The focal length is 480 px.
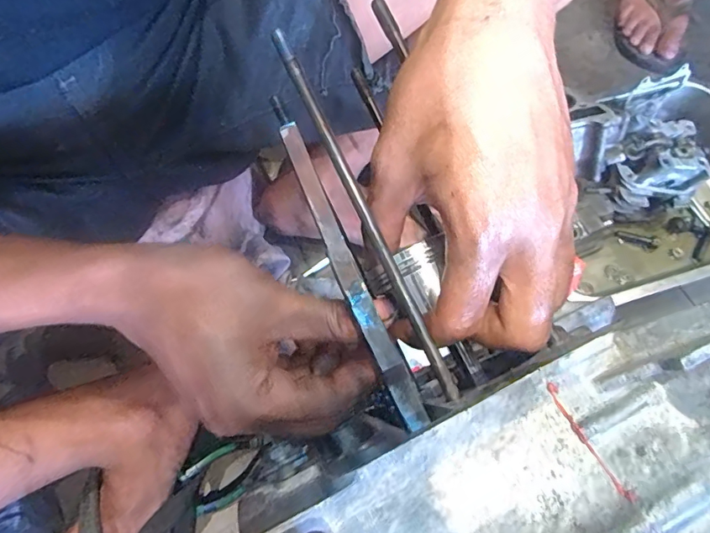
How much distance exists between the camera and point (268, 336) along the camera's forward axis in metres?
0.213

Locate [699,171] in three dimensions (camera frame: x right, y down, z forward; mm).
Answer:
(402, -111, 570)

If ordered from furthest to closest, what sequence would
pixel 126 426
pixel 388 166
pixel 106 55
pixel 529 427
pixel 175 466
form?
pixel 175 466 → pixel 126 426 → pixel 106 55 → pixel 388 166 → pixel 529 427

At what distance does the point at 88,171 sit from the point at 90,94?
6.2cm

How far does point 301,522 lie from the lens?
0.483ft

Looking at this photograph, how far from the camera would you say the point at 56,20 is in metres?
0.257

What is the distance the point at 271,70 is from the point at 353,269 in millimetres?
237

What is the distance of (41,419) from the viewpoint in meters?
0.348

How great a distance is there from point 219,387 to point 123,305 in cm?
5.5

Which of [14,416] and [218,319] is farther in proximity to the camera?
[14,416]

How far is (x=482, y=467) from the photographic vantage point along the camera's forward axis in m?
0.160

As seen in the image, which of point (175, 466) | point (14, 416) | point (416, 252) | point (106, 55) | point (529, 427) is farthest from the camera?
point (175, 466)

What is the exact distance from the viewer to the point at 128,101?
34.0 cm

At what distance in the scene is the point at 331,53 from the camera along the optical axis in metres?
0.382

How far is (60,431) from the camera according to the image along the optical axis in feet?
1.160

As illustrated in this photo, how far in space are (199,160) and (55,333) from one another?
31.7cm

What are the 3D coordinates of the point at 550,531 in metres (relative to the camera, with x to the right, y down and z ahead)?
(0.061, 0.083, 0.151)

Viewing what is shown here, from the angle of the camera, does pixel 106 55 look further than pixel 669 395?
Yes

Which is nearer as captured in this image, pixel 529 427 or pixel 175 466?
pixel 529 427

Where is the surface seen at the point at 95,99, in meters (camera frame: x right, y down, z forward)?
(-0.175, -0.112, 0.317)

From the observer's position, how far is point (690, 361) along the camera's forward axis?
0.523 ft

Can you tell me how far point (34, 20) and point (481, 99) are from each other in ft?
0.772

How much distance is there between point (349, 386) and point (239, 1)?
0.979 feet
